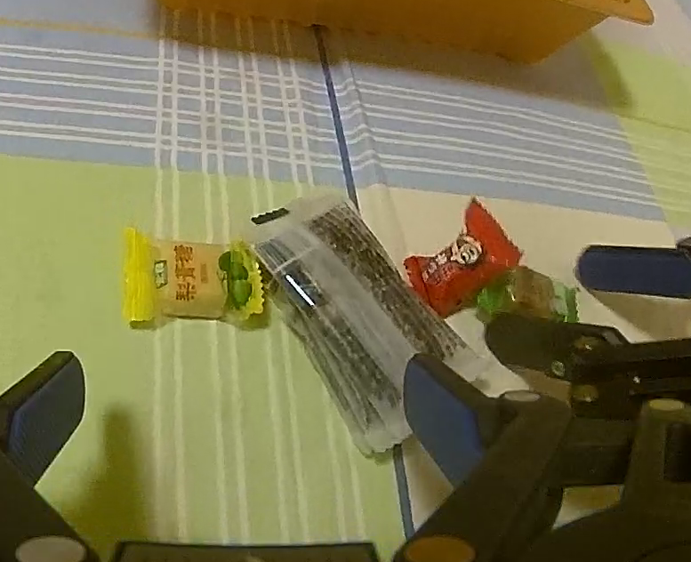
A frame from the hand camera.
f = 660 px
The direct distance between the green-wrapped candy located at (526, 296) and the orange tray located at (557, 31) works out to 160 mm.
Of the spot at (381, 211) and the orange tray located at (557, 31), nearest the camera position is the spot at (381, 211).
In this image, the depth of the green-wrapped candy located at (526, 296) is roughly 234 mm.
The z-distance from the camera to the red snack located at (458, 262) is 234 mm.
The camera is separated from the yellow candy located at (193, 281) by 202 mm.
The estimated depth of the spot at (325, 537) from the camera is 188 mm.
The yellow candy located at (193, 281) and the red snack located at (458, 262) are 93 mm apart.
